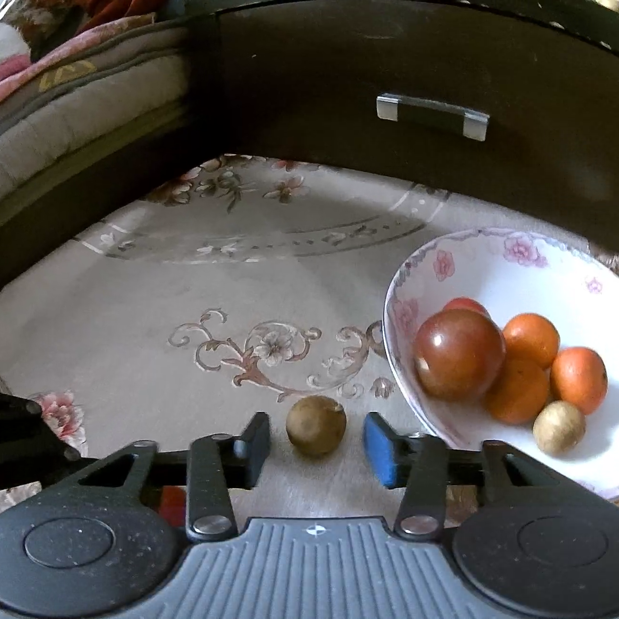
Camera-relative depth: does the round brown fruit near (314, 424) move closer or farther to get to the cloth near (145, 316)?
Farther
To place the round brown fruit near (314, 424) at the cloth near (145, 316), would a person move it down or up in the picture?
Up
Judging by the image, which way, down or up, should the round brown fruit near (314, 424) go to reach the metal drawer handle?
Up
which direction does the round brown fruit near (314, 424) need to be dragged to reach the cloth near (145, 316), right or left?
Left
